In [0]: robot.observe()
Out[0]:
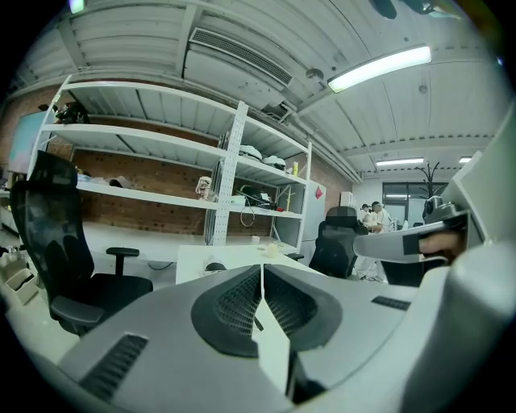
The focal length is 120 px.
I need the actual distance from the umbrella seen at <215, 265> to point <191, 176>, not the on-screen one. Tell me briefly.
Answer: Roughly 1.28m in a straight line.
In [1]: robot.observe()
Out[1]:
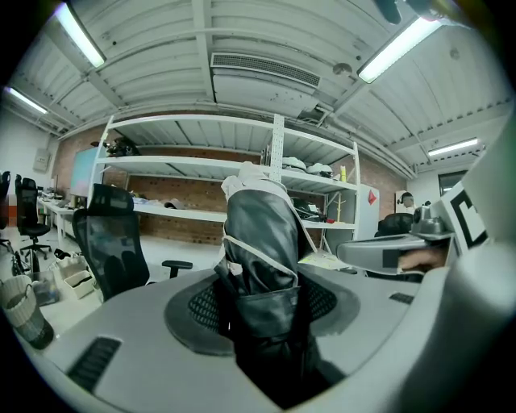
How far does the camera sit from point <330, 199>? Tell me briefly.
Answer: 1.64m from the camera.
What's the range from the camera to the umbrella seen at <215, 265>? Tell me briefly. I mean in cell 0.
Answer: Estimated at 0.38m.
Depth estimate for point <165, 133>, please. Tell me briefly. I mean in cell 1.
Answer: It's about 1.05m away.
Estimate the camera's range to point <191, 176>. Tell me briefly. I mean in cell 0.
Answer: Estimated at 1.33m.
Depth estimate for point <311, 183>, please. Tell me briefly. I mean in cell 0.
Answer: It's 1.57m away.
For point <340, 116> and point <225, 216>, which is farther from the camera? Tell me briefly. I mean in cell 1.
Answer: Point <340, 116>, by depth.
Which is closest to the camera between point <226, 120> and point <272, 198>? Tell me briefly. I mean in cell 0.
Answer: Closer: point <226, 120>
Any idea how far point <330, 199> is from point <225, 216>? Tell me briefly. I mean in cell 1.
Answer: Best guess: 1.50m.
